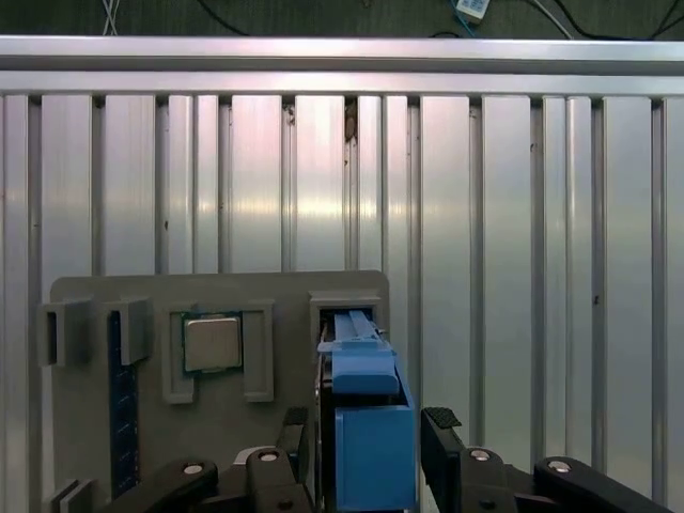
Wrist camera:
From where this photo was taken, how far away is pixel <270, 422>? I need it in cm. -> Maybe 25.8 centimeters.
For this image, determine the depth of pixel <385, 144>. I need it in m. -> About 0.272 meters from the camera.
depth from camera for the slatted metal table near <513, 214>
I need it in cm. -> It's roughly 27.2 centimeters from the lens.
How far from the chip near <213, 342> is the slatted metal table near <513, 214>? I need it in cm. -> Looks like 20.3 centimeters.
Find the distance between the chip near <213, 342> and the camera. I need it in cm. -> It's about 24.9 centimeters away.
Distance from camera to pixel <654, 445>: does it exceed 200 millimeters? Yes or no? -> Yes
